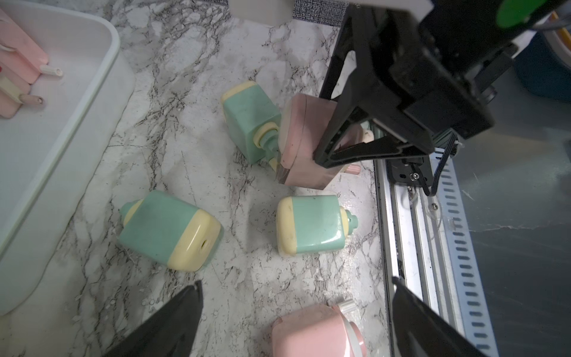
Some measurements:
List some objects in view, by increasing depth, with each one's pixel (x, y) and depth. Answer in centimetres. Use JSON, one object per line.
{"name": "green and yellow bottle", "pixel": [177, 234], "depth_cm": 17.2}
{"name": "green and yellow bottle", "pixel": [313, 224], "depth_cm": 19.1}
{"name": "green and yellow bottle", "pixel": [253, 121], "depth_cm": 22.3}

